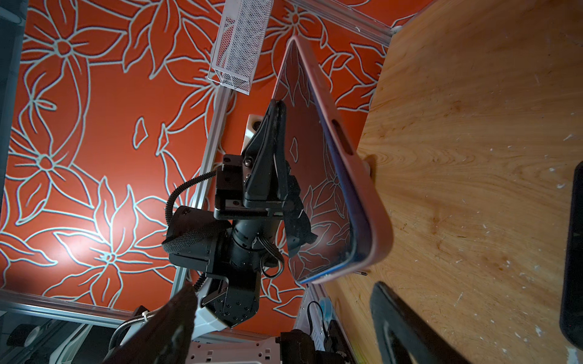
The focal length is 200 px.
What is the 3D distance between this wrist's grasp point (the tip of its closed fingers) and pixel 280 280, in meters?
0.694

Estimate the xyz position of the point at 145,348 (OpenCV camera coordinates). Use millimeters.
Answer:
(-43, 49, 62)

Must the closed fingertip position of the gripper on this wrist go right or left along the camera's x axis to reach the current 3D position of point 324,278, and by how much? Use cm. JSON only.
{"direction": "right", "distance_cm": 1.9}

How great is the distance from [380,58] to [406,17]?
0.116m

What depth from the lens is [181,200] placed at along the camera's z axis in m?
0.634

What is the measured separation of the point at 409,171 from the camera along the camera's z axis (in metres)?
0.395

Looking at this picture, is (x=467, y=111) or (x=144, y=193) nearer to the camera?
(x=467, y=111)

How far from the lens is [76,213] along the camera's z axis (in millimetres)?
601

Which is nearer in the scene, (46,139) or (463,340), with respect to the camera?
(463,340)

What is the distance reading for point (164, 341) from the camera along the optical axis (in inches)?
2.83

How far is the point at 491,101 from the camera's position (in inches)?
11.12

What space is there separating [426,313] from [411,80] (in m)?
0.429

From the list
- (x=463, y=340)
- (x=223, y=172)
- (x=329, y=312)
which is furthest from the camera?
(x=329, y=312)

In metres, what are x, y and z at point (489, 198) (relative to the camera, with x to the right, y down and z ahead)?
(0.256, 0.025, 0.255)

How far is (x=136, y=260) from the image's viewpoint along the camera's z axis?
2.115ft

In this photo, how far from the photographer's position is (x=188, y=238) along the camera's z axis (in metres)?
0.240

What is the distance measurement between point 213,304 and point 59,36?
2.480ft

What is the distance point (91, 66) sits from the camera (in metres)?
0.555

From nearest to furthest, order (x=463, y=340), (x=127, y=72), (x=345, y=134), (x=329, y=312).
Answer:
(x=345, y=134), (x=463, y=340), (x=329, y=312), (x=127, y=72)

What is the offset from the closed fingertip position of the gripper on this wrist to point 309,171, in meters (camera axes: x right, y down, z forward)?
(0.014, -0.054, 0.029)

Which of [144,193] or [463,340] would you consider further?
[144,193]

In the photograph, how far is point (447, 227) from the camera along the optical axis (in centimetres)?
29.7

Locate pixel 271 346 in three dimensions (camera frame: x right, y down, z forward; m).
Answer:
(-0.025, 0.289, 0.373)

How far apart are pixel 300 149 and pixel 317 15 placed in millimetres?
654

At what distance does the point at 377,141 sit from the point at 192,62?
1.832 feet

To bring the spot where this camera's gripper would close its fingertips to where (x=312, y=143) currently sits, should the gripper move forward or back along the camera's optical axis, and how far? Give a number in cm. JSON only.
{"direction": "forward", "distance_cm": 2.5}

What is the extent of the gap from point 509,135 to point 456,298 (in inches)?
7.91
